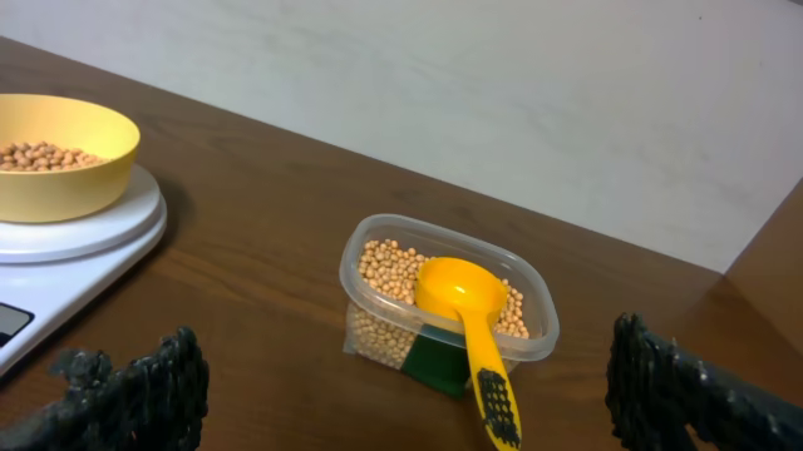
gap fingertips the bright yellow scoop at column 467, row 292 = 0.21 metres.
range to the bowl at column 54, row 196 from gripper tips = 0.26 metres.
